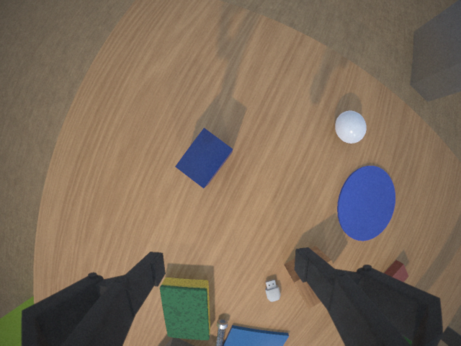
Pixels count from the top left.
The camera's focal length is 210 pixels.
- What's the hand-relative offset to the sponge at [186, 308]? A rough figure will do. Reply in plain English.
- 5 cm left, 11 cm down and 10 cm forward from the fingertips.
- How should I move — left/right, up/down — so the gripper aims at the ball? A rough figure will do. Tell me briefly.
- Just 14 cm right and 10 cm up.
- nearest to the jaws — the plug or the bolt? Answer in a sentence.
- The answer is the plug.
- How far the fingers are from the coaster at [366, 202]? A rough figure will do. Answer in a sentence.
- I estimate 22 cm.
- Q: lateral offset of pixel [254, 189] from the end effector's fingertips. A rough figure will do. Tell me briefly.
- 3 cm right, roughly.
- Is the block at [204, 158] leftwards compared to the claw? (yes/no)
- Yes.
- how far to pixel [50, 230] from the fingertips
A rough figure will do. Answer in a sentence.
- It measures 32 cm.
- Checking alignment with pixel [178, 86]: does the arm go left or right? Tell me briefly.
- Looks like left.
